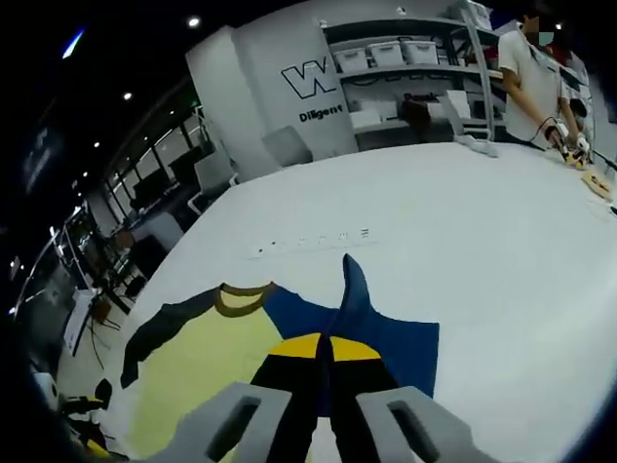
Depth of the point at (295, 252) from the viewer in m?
0.408
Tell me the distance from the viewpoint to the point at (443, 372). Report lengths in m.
0.146
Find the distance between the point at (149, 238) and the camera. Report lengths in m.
1.962
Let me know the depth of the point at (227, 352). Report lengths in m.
0.255
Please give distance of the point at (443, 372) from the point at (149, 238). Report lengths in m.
2.766
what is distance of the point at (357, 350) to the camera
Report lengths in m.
0.086
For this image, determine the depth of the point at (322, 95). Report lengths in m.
2.037
